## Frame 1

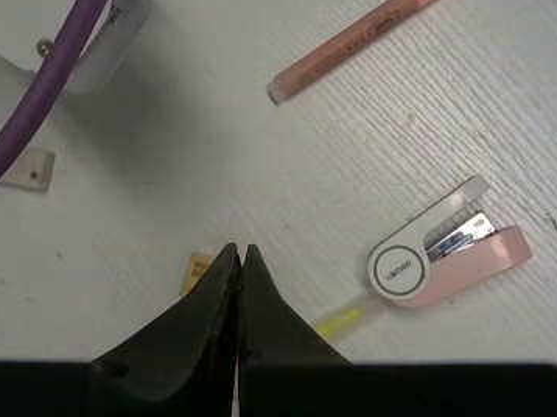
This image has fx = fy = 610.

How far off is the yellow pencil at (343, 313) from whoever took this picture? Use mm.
283 mm.

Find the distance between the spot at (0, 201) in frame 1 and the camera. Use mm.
320 mm.

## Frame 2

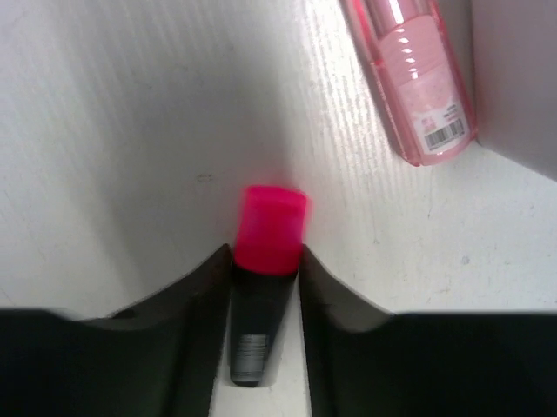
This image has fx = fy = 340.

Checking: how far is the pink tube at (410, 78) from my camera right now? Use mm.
108 mm.

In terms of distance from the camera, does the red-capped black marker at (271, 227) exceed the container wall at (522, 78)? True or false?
True.

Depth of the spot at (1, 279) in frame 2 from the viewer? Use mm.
151 mm.

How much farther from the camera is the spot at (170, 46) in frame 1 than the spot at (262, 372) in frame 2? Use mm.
153 mm.

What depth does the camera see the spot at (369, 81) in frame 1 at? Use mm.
291 mm.

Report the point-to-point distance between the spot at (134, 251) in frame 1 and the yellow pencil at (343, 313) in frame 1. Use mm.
108 mm.

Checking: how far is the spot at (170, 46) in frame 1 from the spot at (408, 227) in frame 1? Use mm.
152 mm.

